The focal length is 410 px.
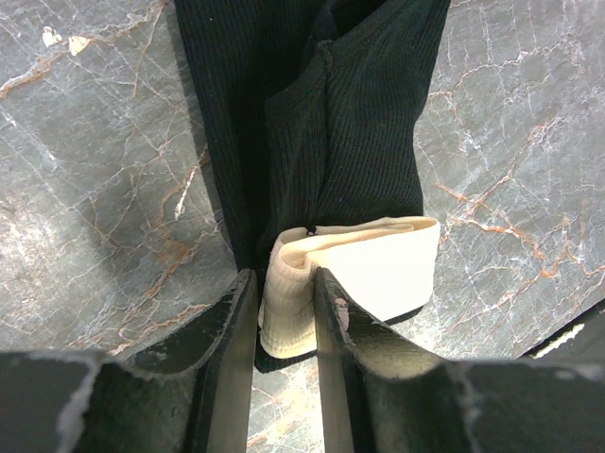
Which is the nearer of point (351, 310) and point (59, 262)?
point (351, 310)

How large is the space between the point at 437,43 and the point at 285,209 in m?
0.10

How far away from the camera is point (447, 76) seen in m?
0.18

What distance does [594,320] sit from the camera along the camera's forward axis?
26.3 centimetres

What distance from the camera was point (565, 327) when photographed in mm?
253

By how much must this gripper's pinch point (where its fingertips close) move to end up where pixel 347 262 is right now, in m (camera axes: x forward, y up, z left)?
(-0.002, 0.006, -0.023)

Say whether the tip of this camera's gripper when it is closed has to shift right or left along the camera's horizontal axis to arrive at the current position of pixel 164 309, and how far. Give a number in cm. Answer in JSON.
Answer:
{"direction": "left", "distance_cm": 4.4}

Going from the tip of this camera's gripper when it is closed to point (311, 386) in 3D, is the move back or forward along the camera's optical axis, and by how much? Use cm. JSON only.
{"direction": "forward", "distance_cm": 3.0}

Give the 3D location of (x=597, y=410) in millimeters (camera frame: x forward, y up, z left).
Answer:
(31, -14, -22)

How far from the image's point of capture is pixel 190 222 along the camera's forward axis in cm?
14.6

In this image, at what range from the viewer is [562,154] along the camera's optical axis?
22.7 cm

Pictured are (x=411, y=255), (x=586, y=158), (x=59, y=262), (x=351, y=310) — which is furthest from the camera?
(x=586, y=158)

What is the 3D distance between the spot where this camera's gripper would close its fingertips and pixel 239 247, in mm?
20

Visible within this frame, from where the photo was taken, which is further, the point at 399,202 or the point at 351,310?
the point at 399,202

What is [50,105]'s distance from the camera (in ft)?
0.40

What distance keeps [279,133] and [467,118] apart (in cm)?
10.1

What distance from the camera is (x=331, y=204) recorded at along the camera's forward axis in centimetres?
15.3

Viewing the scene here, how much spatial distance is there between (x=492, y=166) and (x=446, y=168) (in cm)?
2.9

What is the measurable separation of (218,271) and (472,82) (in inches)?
5.67

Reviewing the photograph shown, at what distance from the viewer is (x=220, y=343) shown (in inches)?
3.19

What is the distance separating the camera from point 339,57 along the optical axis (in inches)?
5.60

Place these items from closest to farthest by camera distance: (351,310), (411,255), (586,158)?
(351,310)
(411,255)
(586,158)

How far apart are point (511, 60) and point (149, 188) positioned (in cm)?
17.9

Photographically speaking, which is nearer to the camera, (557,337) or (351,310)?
(351,310)

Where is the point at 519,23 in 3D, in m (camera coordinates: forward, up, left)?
(0.198, 0.098, -0.104)

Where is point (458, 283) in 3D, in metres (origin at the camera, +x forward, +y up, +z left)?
(0.208, -0.029, -0.078)

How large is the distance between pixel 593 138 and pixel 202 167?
0.730 feet
